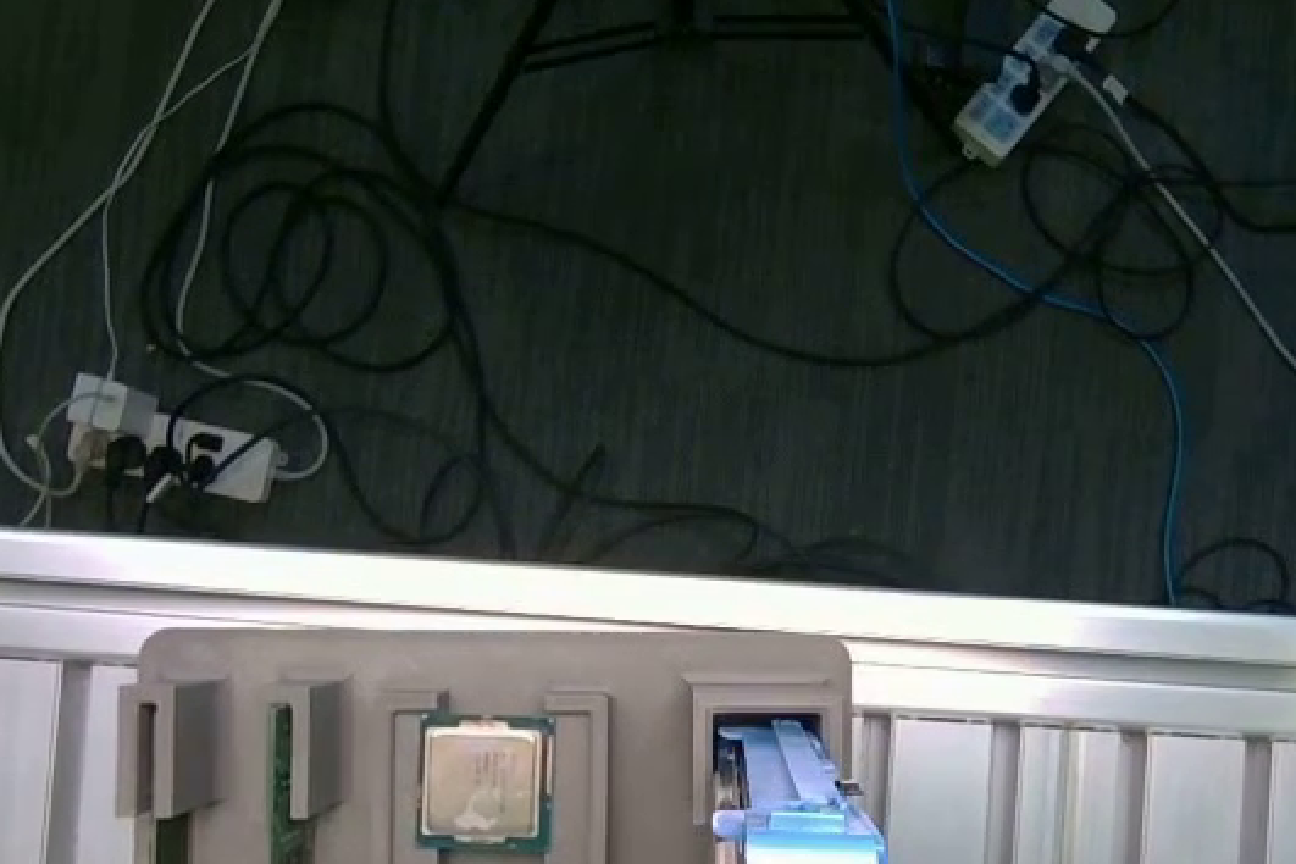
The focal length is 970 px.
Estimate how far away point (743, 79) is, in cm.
109.6
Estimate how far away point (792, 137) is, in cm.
109.8
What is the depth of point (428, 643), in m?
0.279
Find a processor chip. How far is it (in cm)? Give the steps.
Location: (484, 762)
Edges: (483, 849), (488, 717)
Apparent size = √((488 - 483)² + (849 - 717)²) = 132 px
Real size ≈ 3.7 cm
Distance = focal length · real size / apparent size = 970 · 3.7 / 132 = 27.2 cm
